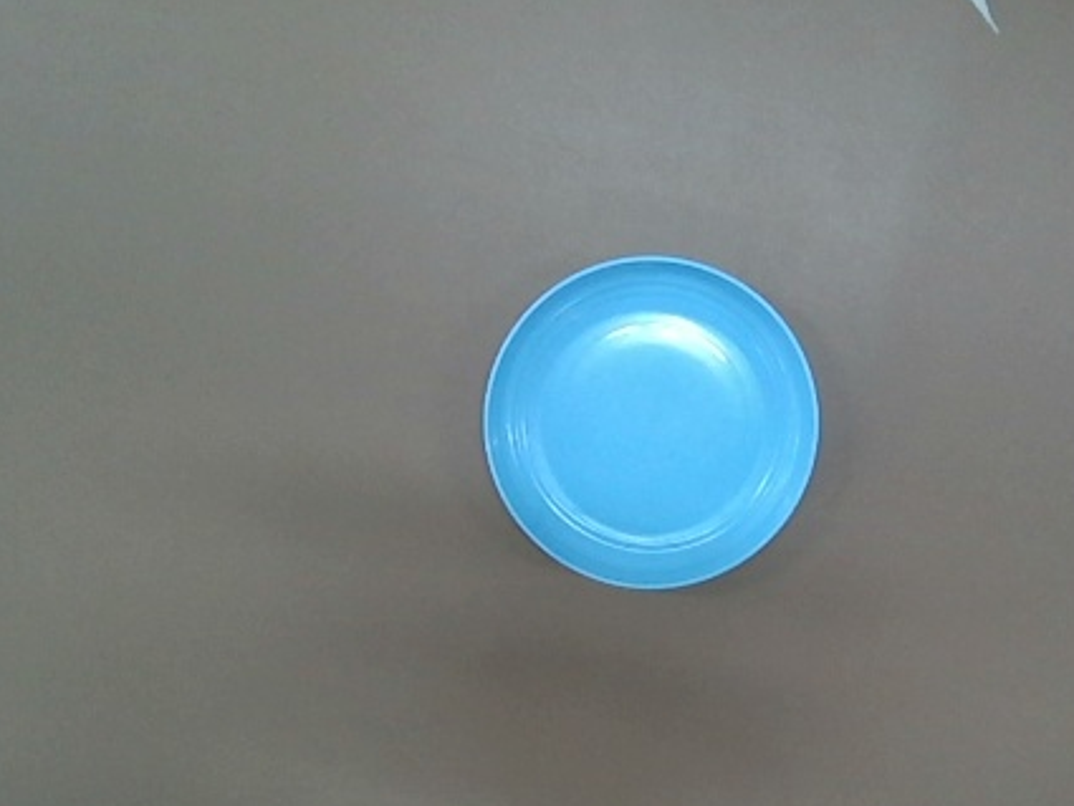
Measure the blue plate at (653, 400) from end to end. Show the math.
Real size ≈ 19.8 cm
Endpoints: (650, 256), (650, 587)
Size in the image = 587 − 256 = 331 px
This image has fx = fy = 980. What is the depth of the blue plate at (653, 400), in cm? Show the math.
Depth = focal length × real size ÷ size in the image = 980 × 19.8 ÷ 331 = 58.6 cm
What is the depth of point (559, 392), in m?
0.59
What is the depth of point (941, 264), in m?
0.59
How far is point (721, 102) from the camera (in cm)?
57.0
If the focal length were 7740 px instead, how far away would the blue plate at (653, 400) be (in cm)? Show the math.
Depth = focal length × real size ÷ size in the image = 7740 × 19.8 ÷ 331 = 463.0 cm
